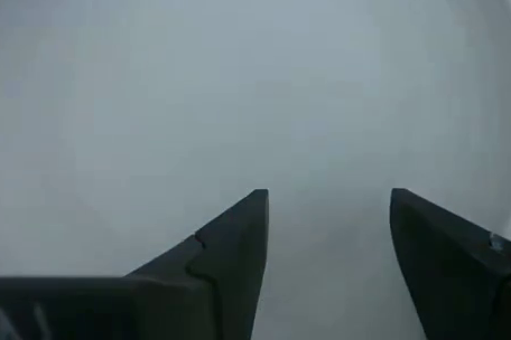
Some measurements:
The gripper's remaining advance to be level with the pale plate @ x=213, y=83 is 0.08 meters.
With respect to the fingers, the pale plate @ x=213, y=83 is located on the left.
